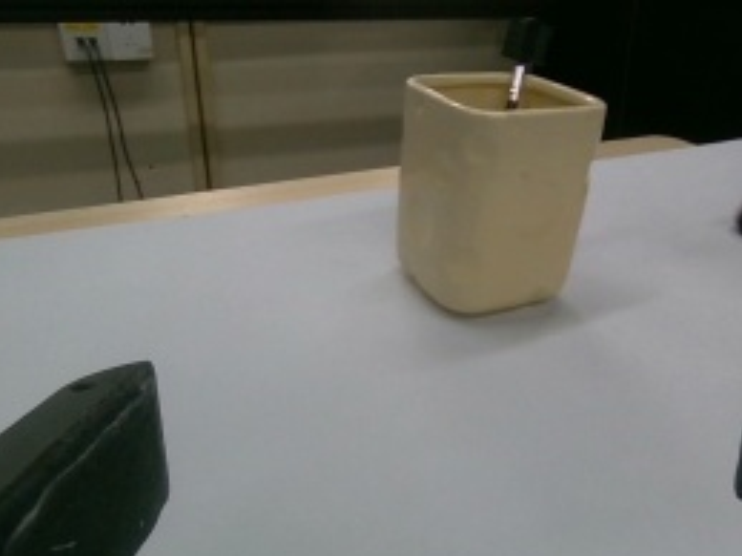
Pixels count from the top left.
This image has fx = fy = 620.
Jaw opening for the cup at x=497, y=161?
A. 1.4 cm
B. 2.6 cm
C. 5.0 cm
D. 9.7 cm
D.
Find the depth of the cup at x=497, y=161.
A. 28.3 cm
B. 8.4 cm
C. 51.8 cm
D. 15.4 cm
A.
